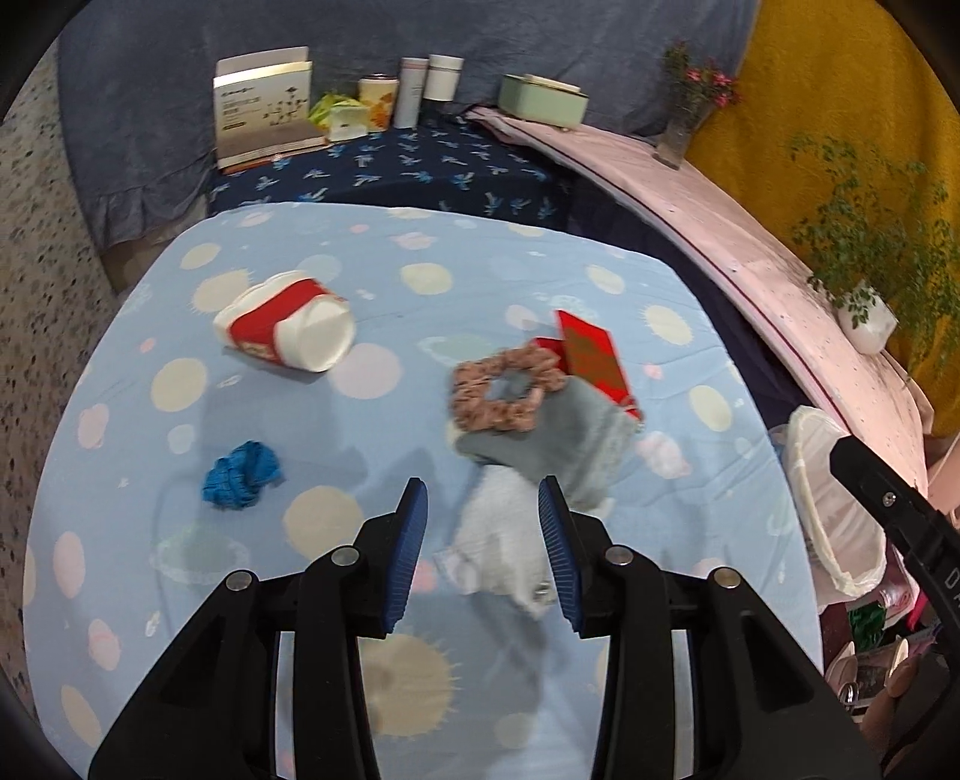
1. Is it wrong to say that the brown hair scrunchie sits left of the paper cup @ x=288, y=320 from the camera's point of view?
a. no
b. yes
b
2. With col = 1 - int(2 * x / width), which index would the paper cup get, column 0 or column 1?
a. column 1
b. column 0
a
